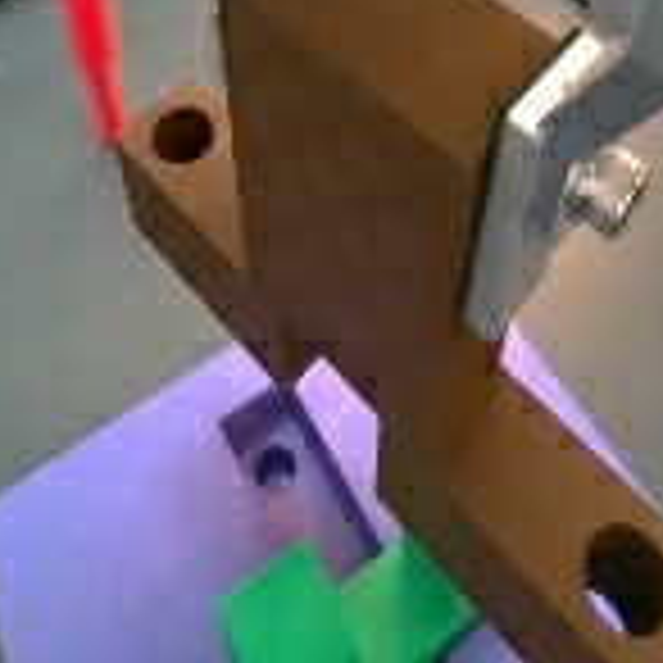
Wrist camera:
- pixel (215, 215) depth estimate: 8 inches
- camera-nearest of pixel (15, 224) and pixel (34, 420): Pixel (34, 420)
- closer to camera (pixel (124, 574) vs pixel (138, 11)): Pixel (124, 574)
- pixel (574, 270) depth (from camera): 16 inches
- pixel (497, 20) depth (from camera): 5 inches
